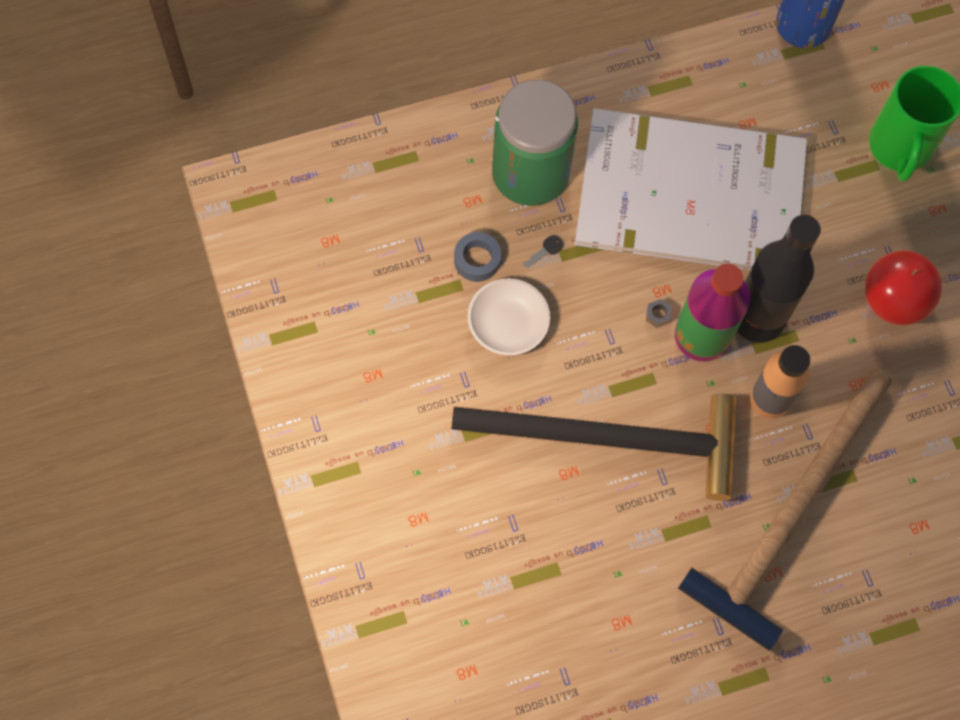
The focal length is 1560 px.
A straight line from the book at (687, 189) to the hammer at (623, 436) would be 1 foot long.
The segment joining the spot at pixel (162, 444) and the spot at pixel (695, 581) has a length of 4 feet.
The estimated depth of the hammer at (623, 436) from the camera is 5 feet.
The Euclidean distance from the spot at pixel (750, 325) to the spot at pixel (770, 0) measures 5 feet.
The spot at pixel (162, 444) is farther from the camera than the spot at pixel (695, 581) by 3 feet.
Looking through the camera, the book at (687, 189) is about 6 feet away.
Of the spot at pixel (770, 0) and the key at (546, 249), the more remote from the camera is the spot at pixel (770, 0).
